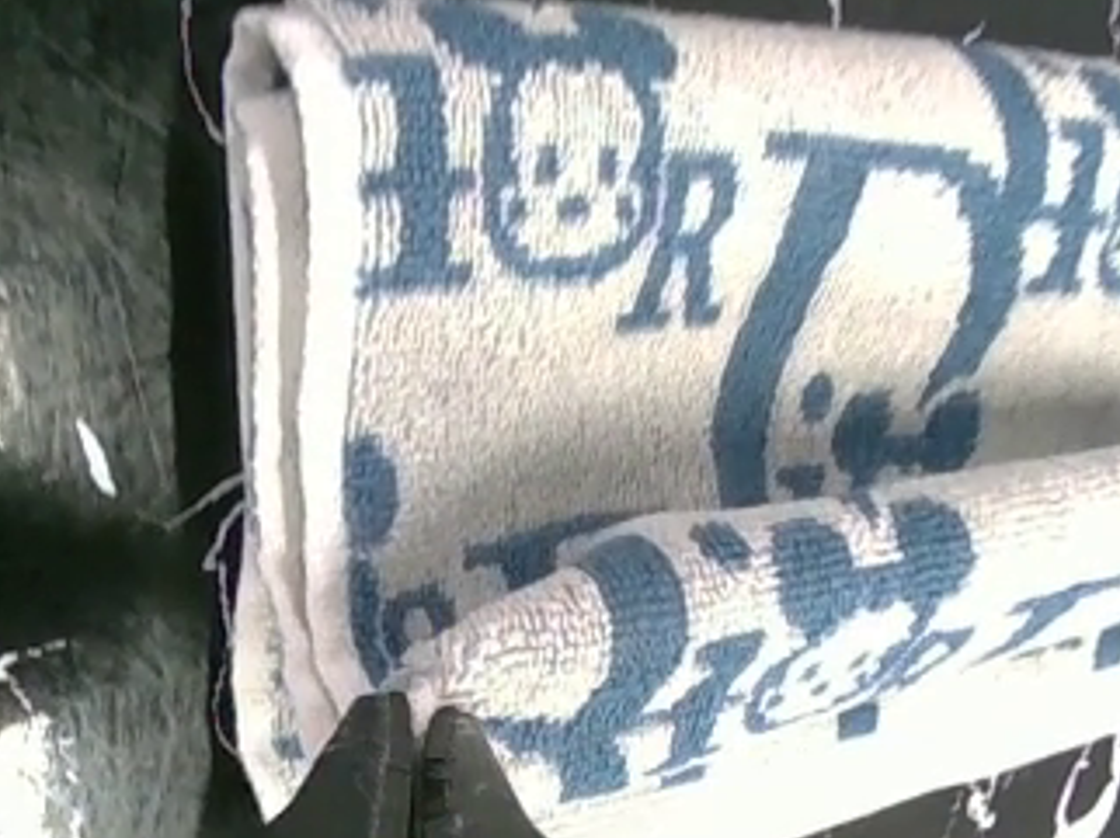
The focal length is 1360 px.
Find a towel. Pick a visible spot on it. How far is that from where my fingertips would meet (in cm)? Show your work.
Where the fingertips would meet: at (422, 752), depth ≈ 14.9 cm
Towel: at (826, 425), depth ≈ 20.2 cm
Forward = object depth - fingertip depth = 20.2 - 14.9 = 5.3 cm
Right of the fingertips ≈ 6.0 cm
Down from the fingertips ≈ -4.2 cm
Total distance = sqrt(forward^2 + right^2 + down^2) = sqrt(5.3^2 + 6.0^2 + (-4.2)^2) = 9.0 cm
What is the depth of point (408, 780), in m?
0.120
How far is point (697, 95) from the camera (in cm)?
16.4
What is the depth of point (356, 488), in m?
0.161
